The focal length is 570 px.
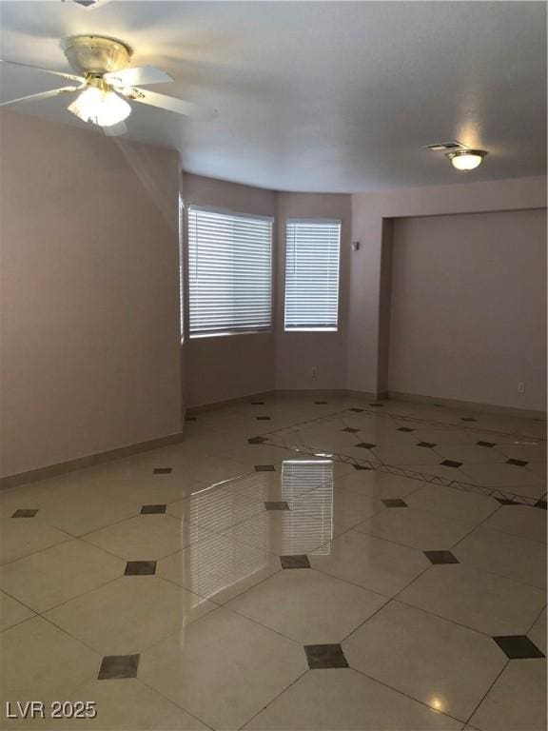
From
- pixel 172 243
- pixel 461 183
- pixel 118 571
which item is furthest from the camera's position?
pixel 461 183

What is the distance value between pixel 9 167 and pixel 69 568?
9.16 ft

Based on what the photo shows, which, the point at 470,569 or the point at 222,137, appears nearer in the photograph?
the point at 470,569

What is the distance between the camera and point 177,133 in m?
4.55

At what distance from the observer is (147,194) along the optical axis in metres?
5.06

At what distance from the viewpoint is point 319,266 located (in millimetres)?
7754

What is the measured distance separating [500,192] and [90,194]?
14.5ft

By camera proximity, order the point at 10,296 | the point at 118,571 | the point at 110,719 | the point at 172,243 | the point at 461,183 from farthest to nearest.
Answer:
1. the point at 461,183
2. the point at 172,243
3. the point at 10,296
4. the point at 118,571
5. the point at 110,719

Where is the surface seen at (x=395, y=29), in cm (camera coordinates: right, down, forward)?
(56, -156, 265)

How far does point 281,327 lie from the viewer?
781 cm

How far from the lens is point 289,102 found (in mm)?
3670

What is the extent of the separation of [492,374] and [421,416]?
41.2 inches

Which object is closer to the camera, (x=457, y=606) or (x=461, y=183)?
(x=457, y=606)

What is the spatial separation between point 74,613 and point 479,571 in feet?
6.96

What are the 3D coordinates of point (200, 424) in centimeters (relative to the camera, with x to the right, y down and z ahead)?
(-82, 65, 635)

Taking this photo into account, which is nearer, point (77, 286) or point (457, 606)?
point (457, 606)

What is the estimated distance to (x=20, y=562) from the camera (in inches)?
126

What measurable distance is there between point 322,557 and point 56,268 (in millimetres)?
2926

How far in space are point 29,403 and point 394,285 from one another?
16.5ft

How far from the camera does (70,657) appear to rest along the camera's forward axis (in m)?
2.40

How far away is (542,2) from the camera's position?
2.40m

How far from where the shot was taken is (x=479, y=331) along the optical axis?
704cm

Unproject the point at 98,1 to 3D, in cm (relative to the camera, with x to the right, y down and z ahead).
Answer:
(-68, -142, 223)
